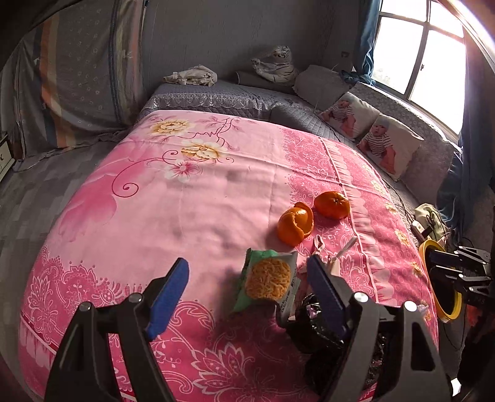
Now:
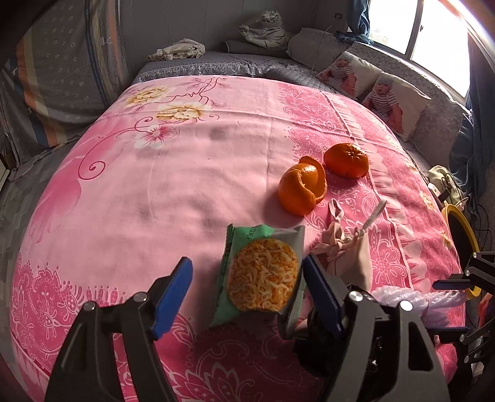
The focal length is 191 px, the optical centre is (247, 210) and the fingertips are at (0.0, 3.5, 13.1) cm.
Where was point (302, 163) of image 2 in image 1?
[296, 207]
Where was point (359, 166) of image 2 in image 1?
[341, 210]
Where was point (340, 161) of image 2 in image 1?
[326, 205]
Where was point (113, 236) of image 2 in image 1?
[151, 247]
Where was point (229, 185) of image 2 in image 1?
[241, 219]
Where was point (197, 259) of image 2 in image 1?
[218, 269]
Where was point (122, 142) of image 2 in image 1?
[152, 170]
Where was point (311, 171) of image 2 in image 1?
[302, 214]
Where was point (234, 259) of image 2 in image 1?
[251, 269]
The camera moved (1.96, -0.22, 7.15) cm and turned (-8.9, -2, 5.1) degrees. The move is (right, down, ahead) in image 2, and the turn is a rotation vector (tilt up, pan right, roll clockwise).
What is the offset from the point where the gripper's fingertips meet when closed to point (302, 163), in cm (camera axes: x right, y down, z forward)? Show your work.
In image 1: (296, 207)
Lens distortion: too large to triangulate
Depth ≈ 19.2 cm
Right of the camera ≈ 5.8 cm
Down from the camera ≈ -4.9 cm
From the fingertips = (right, down, depth) - fingertips = (5.8, -4.9, 19.2) - (0.0, 3.5, 13.1) = (5.8, -8.4, 6.1) cm
Is that point where the fingertips would close? no
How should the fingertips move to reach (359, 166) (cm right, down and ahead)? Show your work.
In image 1: (341, 210)
Lens distortion: too large to triangulate
Depth ≈ 22.0 cm
Right of the camera ≈ 15.1 cm
Down from the camera ≈ -5.9 cm
From the fingertips = (right, down, depth) - fingertips = (15.1, -5.9, 22.0) - (0.0, 3.5, 13.1) = (15.1, -9.4, 8.9) cm
Is that point where the fingertips would close? no
